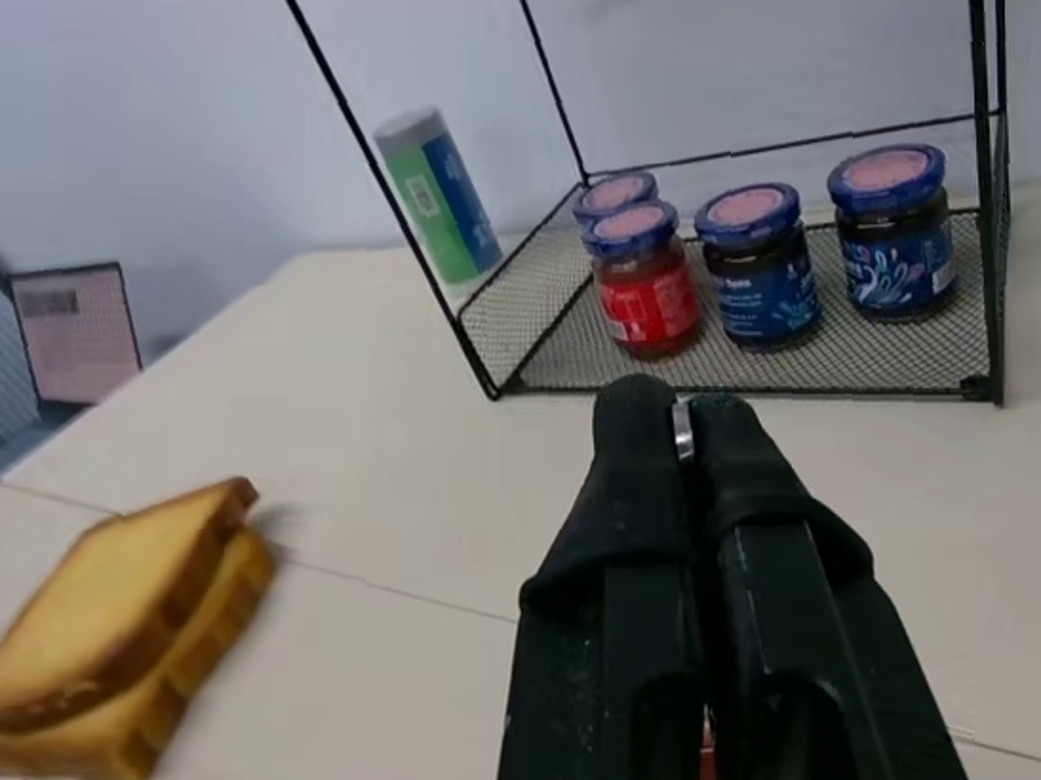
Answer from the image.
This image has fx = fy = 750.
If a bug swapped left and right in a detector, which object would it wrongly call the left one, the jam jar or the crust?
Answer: The jam jar.
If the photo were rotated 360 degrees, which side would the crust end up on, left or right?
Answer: Left.
